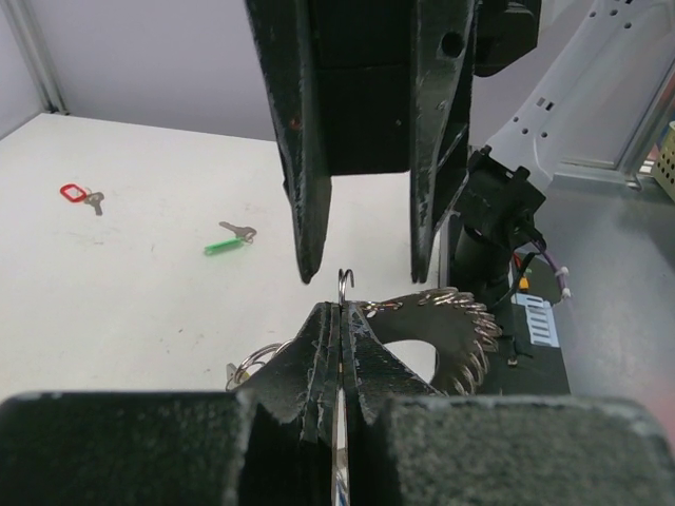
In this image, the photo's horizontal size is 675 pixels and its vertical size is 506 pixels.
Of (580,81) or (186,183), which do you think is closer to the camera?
(580,81)

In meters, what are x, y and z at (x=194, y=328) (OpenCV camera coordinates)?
(-0.146, 0.077, 0.470)

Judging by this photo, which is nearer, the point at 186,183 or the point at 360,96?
the point at 360,96

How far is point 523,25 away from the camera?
258 millimetres

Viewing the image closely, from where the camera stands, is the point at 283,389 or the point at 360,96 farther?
the point at 360,96

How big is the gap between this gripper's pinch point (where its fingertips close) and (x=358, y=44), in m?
0.104

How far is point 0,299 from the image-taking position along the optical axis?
490mm

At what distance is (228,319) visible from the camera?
0.479 m

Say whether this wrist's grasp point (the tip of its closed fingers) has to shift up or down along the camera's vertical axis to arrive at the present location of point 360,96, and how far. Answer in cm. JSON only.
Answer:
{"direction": "up", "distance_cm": 8.4}

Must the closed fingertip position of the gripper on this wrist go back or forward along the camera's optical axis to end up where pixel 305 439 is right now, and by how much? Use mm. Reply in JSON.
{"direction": "back", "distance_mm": 103}

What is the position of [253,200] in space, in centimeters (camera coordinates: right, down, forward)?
(-11.6, -7.2, 63.6)

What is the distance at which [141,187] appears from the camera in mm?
651

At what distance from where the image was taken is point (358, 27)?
172mm

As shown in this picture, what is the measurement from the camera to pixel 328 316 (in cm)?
12.7

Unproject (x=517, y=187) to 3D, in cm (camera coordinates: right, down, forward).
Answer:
(17.0, -6.2, 43.0)

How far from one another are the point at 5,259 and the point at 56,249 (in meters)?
0.054

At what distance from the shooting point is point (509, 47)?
0.269 meters

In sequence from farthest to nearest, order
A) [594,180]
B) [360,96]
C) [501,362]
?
[594,180] → [501,362] → [360,96]

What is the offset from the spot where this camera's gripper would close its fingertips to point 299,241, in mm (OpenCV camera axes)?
(-14, -23, 8)

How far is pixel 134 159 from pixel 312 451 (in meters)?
0.739

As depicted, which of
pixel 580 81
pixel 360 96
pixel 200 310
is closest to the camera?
pixel 360 96

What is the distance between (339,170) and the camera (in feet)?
0.691

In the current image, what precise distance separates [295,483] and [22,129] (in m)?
0.906

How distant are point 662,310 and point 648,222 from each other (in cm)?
17.1

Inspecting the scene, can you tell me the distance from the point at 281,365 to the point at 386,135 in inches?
5.21

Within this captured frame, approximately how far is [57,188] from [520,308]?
63.0cm

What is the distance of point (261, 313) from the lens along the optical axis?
48.7cm
